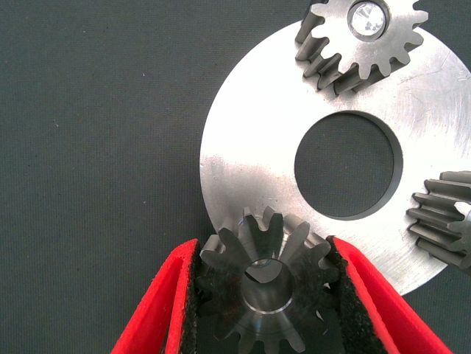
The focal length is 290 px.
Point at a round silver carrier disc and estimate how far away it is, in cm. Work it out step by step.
Location: (266, 107)
Edges: (210, 111), (447, 170)
Apparent size = √((447 - 210)² + (170 - 111)²) = 244 px
Real size ≈ 11.3 cm
Depth = focal length × real size / apparent size = 290 × 11.3 / 244 = 13.4 cm
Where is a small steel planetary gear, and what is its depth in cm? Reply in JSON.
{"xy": [442, 228], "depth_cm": 11.3}
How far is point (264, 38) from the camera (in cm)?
13.2
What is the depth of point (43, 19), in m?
0.13
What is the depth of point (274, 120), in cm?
12.8
